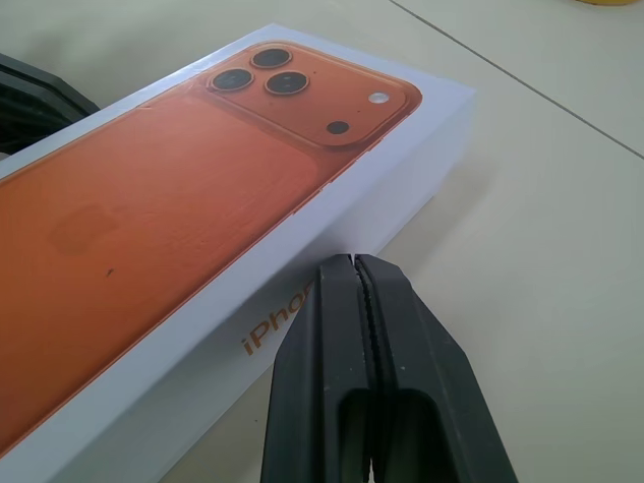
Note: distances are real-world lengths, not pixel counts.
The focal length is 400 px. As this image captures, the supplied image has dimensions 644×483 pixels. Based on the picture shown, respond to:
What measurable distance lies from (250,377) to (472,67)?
0.204 metres

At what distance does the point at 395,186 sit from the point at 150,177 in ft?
0.221

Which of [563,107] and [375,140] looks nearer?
[375,140]

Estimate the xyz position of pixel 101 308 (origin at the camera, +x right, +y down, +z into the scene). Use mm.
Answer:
(-47, 14, 84)

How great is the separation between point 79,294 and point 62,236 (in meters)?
0.019

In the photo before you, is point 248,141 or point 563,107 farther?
point 563,107

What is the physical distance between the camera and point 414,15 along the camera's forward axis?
0.822 ft

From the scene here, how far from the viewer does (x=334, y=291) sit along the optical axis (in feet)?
0.262

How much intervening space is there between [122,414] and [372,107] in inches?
4.00

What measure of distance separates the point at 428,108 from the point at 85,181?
0.100 m

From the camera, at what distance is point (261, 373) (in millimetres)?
109

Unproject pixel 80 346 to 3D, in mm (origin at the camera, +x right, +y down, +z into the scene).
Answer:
(-48, 21, 79)

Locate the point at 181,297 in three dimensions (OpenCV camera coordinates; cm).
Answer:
(-3.0, 1.2, 8.5)

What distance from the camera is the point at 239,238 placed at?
0.093 metres

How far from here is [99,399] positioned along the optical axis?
0.073 m

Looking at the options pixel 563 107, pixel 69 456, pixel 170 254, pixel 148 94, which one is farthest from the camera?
pixel 563 107

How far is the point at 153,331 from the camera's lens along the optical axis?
0.263 feet

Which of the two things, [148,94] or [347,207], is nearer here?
[347,207]

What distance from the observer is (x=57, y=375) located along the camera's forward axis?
0.247 ft

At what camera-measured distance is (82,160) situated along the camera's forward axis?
0.375ft

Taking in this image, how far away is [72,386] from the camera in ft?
0.242

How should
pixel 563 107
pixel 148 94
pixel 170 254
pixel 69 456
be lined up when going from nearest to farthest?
pixel 69 456, pixel 170 254, pixel 148 94, pixel 563 107

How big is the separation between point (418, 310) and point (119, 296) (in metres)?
0.063
